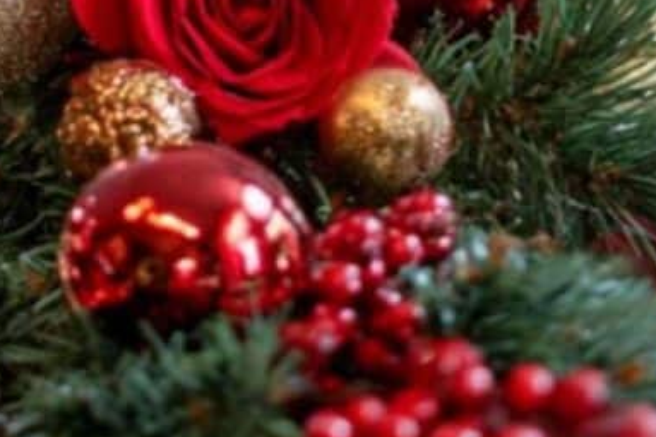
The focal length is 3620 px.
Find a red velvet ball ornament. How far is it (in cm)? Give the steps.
Position in the image: (182, 239)
Edge pixels: (62, 249), (307, 227)
Size in the image = sqrt((307 - 62)**2 + (249 - 227)**2) = 246 px
True size ~ 7.5 cm
Distance = focal length * true size / size in the image = 3620 * 7.5 / 246 = 110.4 cm
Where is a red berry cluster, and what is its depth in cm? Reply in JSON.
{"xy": [492, 412], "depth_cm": 104.4}
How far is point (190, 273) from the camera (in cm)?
109.4
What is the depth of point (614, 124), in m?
1.287
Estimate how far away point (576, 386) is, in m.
1.037
